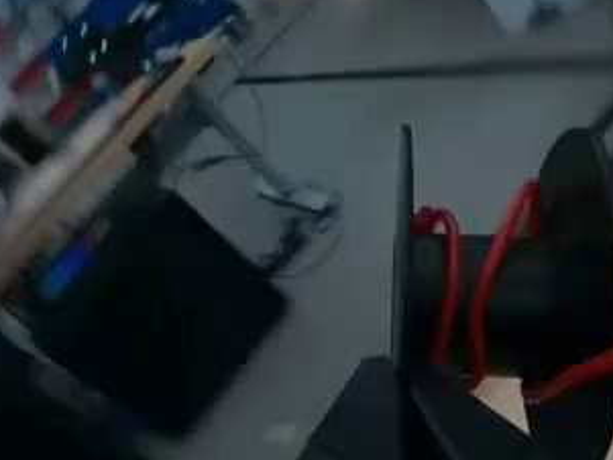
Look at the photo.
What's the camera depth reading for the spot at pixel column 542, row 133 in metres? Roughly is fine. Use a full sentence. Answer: From the lens, the spot at pixel column 542, row 133 is about 2.0 m away.
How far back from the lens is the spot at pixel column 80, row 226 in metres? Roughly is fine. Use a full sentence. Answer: Measured from the camera, the spot at pixel column 80, row 226 is 2.4 m away.
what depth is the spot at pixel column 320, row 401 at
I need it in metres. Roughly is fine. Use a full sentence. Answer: From where the picture was taken, the spot at pixel column 320, row 401 is about 1.8 m away.
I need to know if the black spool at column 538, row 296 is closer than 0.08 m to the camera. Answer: No.
